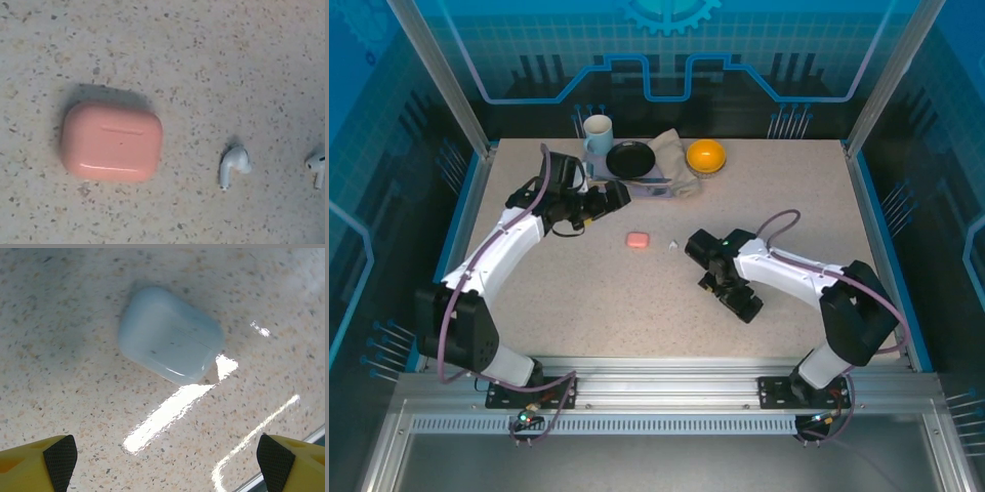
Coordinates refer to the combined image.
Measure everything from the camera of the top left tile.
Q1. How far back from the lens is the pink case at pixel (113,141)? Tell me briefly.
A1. I'd estimate 253 millimetres.

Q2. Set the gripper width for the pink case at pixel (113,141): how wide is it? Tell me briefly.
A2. Probably around 60 millimetres.

